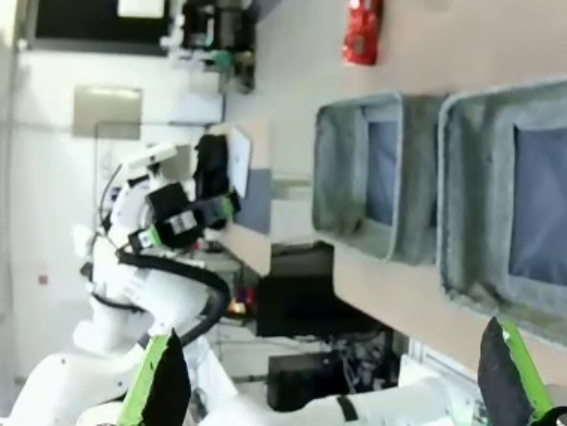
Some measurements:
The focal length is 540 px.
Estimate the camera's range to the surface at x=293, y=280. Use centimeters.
195.6 centimeters.
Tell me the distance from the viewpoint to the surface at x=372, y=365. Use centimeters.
259.9 centimeters.
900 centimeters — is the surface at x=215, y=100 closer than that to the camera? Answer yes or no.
Yes.
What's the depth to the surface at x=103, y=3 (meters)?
5.606 meters.
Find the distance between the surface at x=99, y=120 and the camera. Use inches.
223.7 inches.
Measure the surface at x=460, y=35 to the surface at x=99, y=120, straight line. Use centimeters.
555.0 centimeters.
